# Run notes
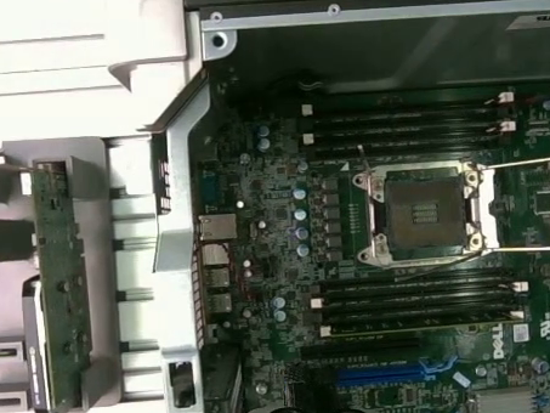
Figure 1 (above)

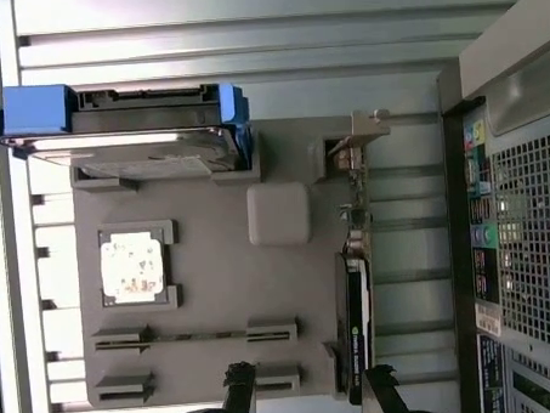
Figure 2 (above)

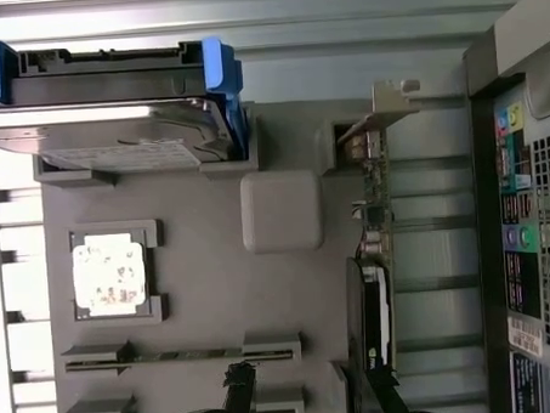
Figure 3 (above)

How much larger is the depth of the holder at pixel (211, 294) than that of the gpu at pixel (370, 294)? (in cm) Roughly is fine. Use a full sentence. The depth gap between the gpu at pixel (370, 294) and the farther holder at pixel (211, 294) is 8 centimetres.
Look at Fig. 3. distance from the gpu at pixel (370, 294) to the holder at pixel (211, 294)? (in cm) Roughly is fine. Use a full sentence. Going straight from the gpu at pixel (370, 294) to the holder at pixel (211, 294) covers 12 centimetres.
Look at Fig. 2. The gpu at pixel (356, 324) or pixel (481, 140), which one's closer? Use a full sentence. When pixel (481, 140) and the gpu at pixel (356, 324) are compared by distance to the camera, the closer is the gpu at pixel (356, 324).
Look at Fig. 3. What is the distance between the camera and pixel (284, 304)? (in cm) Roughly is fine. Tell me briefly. The photo places pixel (284, 304) at a depth of 31 centimetres.
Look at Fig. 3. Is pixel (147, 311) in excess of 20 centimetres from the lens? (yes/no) Yes
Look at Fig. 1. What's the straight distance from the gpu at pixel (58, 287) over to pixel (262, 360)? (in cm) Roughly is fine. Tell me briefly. The gpu at pixel (58, 287) and pixel (262, 360) are 15 centimetres apart.
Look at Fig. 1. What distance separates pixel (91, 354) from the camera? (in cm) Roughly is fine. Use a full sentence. The estimated depth of pixel (91, 354) from the camera is 36 centimetres.
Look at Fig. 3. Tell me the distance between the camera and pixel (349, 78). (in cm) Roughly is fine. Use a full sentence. From where the picture was taken, pixel (349, 78) is about 32 centimetres away.
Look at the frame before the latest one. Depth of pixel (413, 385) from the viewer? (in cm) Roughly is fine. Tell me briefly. Pixel (413, 385) has a depth from the camera of 36 centimetres.
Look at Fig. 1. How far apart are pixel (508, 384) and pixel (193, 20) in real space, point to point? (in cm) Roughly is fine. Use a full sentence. Pixel (193, 20) lies at a distance from pixel (508, 384) of about 33 centimetres.
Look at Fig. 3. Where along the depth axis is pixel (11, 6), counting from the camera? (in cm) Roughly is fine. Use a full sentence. Seen from the camera, pixel (11, 6) lies at a depth of 32 centimetres.
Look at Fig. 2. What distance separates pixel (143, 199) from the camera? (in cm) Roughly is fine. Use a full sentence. From where the picture was taken, pixel (143, 199) is about 36 centimetres away.
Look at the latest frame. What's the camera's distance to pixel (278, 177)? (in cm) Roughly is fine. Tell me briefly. The photo places pixel (278, 177) at a depth of 17 centimetres.
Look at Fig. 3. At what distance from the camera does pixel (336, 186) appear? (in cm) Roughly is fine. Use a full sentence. By my estimate, pixel (336, 186) is 31 centimetres from the camera.
